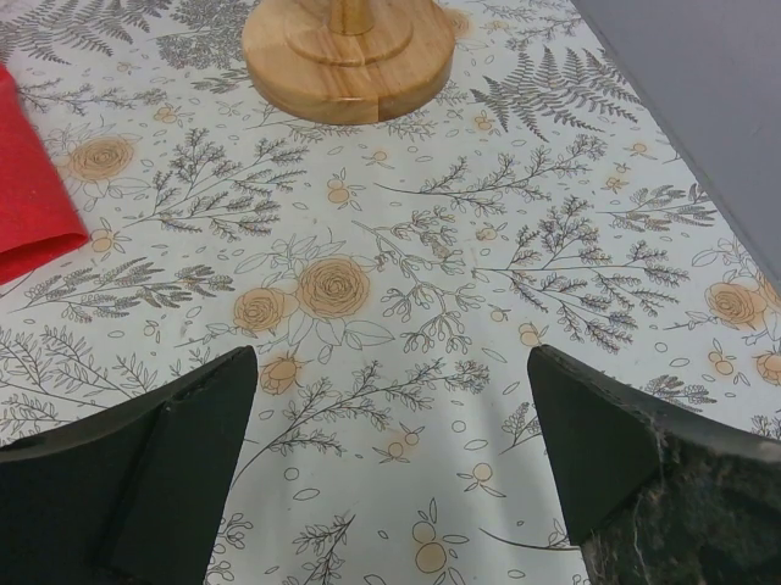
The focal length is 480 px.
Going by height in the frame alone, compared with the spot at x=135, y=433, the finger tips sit higher.
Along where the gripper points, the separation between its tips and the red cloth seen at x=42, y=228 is 111 mm.
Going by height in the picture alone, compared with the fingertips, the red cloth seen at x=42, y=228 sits higher.
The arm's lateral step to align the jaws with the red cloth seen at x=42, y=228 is 191 mm left.
